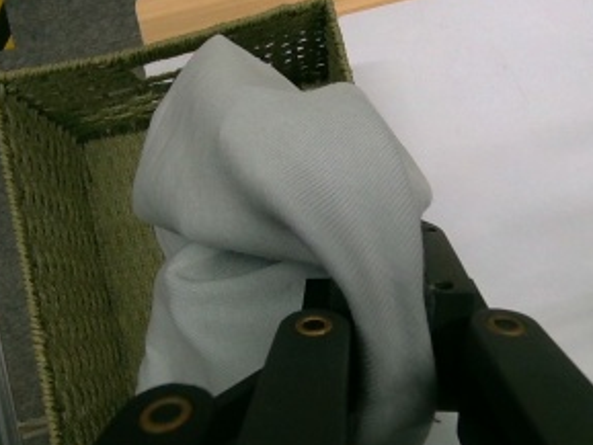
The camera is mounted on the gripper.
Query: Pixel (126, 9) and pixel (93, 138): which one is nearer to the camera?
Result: pixel (93, 138)
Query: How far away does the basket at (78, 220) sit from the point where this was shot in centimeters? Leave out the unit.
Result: 41.0
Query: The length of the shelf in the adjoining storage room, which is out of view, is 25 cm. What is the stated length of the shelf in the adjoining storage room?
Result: 25 cm
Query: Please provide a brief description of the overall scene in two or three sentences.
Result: A dark gripper holds a bunched piece of pale grey fabric in the foreground. Behind the fabric is a woven, greenish-brown basket, and a plain white surface extends to the right. A strip of light wood and some grey flooring are visible near the top of the view.
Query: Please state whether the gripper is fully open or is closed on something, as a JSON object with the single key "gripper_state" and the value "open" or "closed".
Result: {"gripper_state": "closed"}
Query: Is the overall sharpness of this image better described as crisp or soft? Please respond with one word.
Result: Soft
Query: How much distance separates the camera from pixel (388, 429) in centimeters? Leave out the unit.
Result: 7.8
